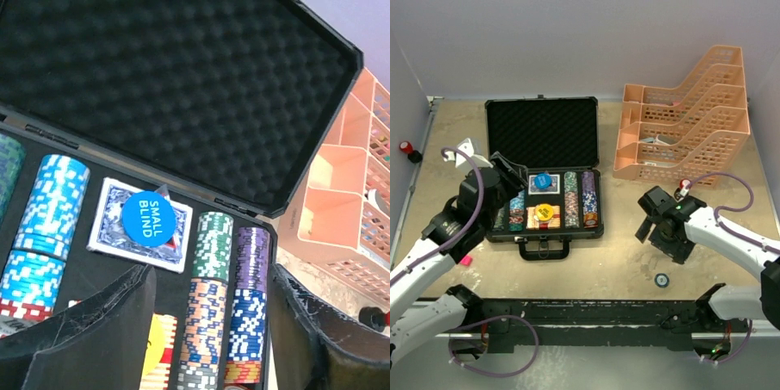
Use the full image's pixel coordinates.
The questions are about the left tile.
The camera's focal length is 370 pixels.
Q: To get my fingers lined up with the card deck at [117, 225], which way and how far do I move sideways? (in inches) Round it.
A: Left 3 inches
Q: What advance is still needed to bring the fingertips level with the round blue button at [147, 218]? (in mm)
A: 127 millimeters
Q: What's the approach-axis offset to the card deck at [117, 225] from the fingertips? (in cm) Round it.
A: 12 centimeters
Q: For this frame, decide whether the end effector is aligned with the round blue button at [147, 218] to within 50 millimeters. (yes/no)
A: No
